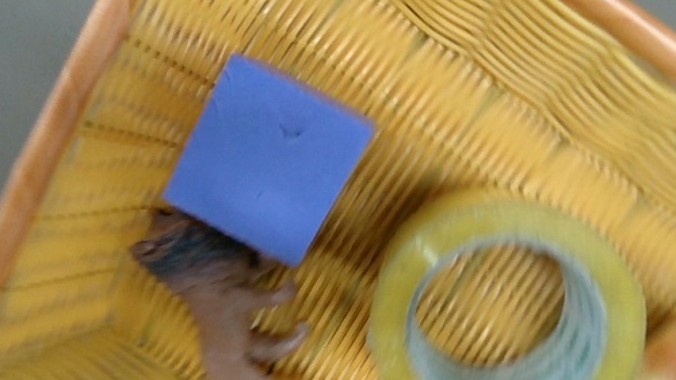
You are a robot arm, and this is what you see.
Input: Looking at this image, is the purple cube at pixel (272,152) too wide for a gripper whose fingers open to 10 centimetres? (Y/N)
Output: N.
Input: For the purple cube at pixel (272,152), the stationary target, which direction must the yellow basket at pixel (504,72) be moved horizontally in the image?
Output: Left.
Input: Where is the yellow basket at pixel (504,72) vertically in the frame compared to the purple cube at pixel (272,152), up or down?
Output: Up.
